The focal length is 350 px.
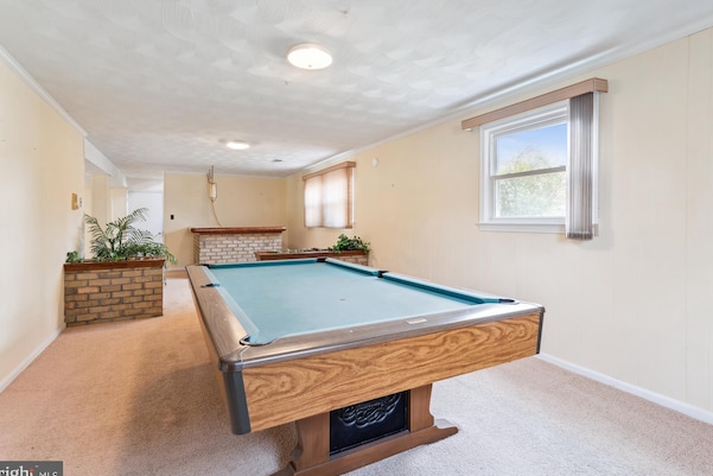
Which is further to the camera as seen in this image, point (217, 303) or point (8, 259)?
point (8, 259)

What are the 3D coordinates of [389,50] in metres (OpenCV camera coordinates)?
(0.21, -1.20, 2.26)

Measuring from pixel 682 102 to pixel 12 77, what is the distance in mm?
4292

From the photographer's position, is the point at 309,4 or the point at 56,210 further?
the point at 56,210

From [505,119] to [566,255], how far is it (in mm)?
1244

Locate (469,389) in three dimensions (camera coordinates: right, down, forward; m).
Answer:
(0.74, 1.00, 2.34)

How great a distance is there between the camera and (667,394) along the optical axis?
2.11m

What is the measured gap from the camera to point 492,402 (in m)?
2.16

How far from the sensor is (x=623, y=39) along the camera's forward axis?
2107 millimetres

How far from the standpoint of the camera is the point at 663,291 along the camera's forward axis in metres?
2.11

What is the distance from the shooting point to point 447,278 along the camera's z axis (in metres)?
3.71

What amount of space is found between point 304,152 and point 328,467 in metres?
4.84

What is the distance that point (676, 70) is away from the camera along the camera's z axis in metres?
2.02

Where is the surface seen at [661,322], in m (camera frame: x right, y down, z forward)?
(1.84, 0.51, 2.13)

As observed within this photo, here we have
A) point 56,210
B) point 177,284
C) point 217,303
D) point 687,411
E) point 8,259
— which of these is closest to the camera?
point 217,303

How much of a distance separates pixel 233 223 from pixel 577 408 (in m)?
7.58

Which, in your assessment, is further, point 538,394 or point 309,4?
point 538,394

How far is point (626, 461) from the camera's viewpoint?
5.33ft

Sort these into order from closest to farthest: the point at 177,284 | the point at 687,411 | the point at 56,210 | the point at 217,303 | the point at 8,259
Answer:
the point at 217,303 < the point at 687,411 < the point at 8,259 < the point at 56,210 < the point at 177,284

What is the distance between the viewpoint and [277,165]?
6.92 metres

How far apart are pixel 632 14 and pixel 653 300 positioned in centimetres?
164

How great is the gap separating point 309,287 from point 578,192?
1943 millimetres

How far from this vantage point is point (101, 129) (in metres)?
4.22
